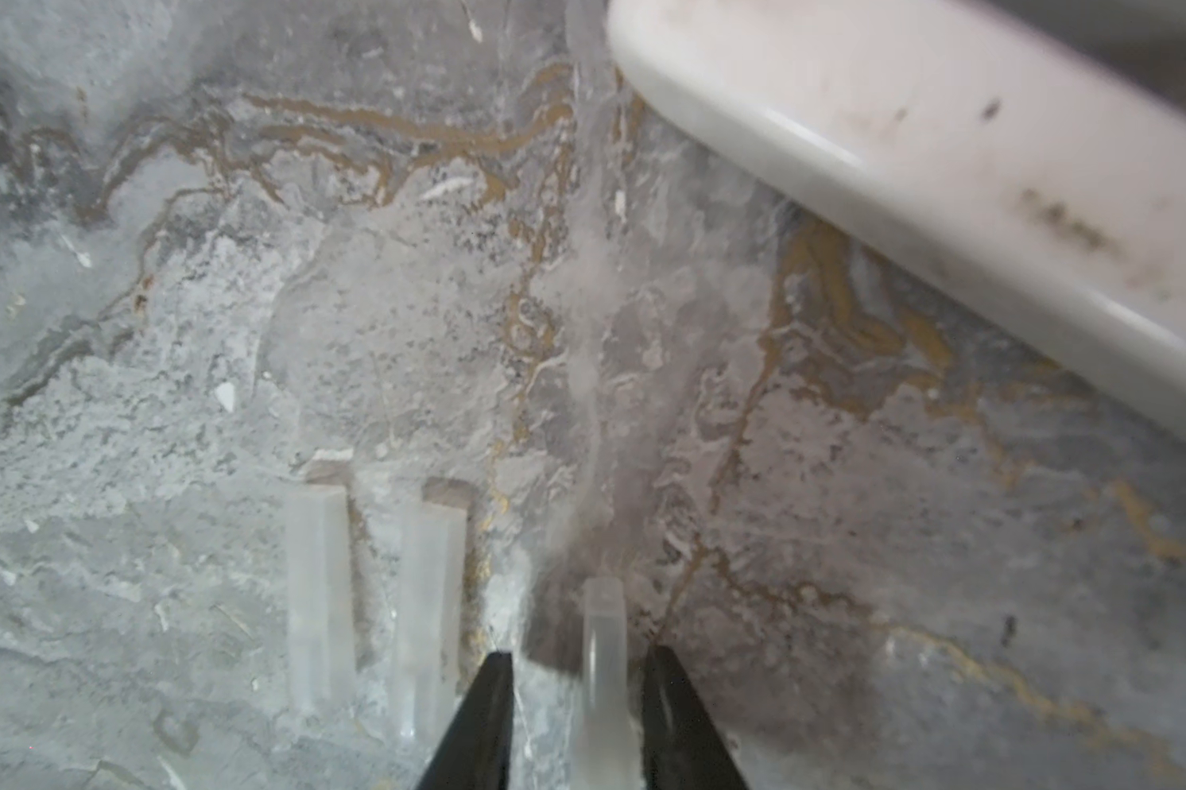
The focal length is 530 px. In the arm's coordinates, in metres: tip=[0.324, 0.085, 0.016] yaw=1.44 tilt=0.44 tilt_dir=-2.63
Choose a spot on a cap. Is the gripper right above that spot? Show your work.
Cap: at (604, 692)
Spot straight below the gripper: (599, 653)
Offset right in the image ~ 0.001 m
Offset up in the image ~ -0.007 m
Image right, in the arm's axes = (cos(yaw), sin(yaw)) = (cos(1.44), sin(1.44)) = (0.130, 0.991)
Image up, in the arm's axes = (-sin(yaw), cos(yaw)) = (-0.991, 0.130)
Move = offset right * image right + offset up * image up = 0.001 * (0.130, 0.991) + (-0.007) * (-0.991, 0.130) = (0.007, 0.000) m
New position = tip + move = (0.324, 0.085) + (0.007, 0.000) = (0.331, 0.085) m
Distance to move = sqrt(0.007**2 + 0.000**2) = 0.007 m
Lined up (within 0.02 m)? 0.007 < 0.02, so yes
